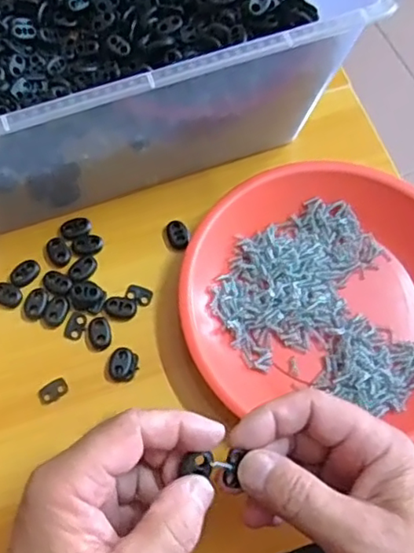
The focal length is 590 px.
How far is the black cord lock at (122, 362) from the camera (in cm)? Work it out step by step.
Edge pixels: (122, 347), (122, 383)
Physical span ~ 2.3 cm
Span in pixels = 383 - 347 = 36 px
Distance from the camera = focal length * physical span / span in pixels = 590 * 2.3 / 36 = 37.7 cm
